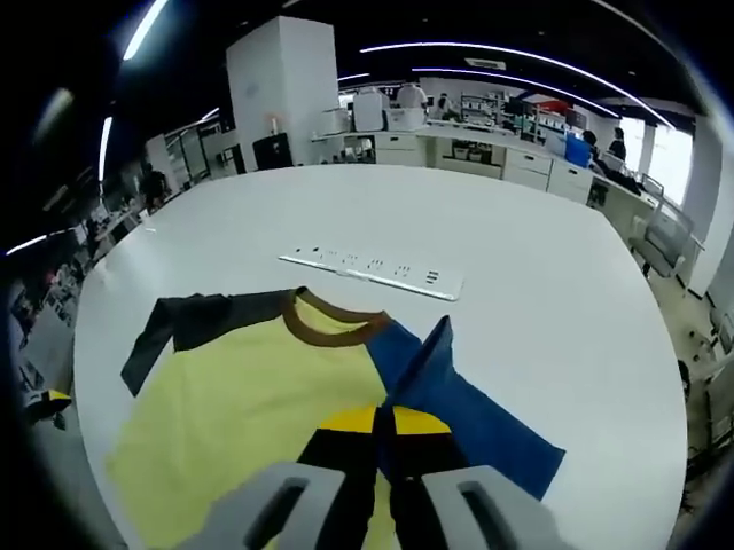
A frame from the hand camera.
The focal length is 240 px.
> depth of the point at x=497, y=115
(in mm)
3897 mm
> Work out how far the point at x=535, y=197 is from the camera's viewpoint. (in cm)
56.7 cm
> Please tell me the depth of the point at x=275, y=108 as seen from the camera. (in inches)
72.3 in
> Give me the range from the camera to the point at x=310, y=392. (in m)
0.214 m
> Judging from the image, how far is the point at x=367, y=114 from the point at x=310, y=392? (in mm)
2337 mm
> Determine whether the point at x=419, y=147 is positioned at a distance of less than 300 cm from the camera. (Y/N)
Y
